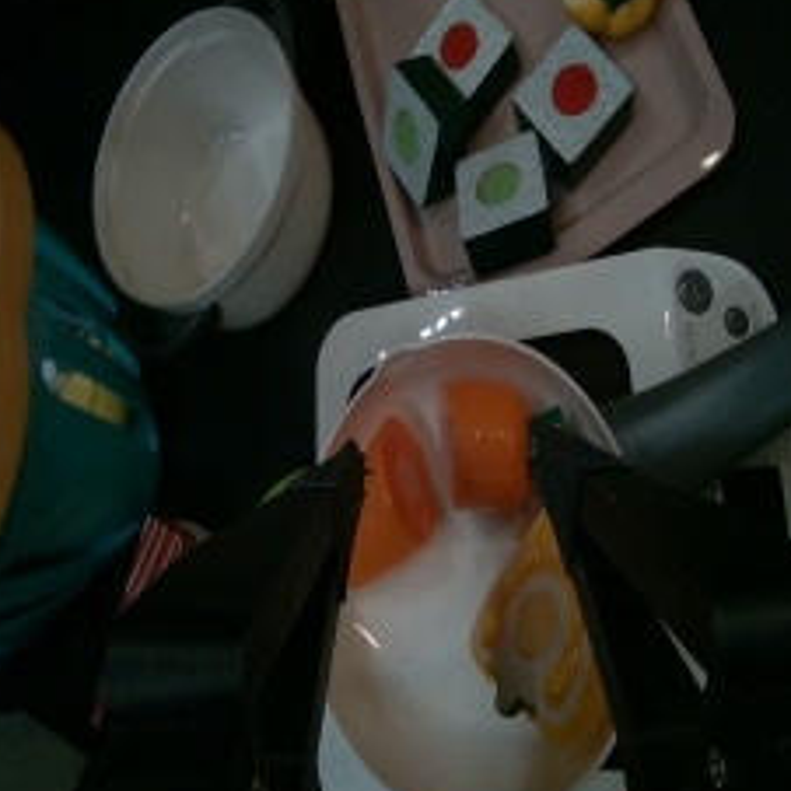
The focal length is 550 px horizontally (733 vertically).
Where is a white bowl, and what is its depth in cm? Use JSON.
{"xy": [211, 173], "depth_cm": 31.1}
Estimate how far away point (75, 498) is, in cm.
22.9
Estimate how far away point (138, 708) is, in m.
0.070
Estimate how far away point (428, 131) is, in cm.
23.7
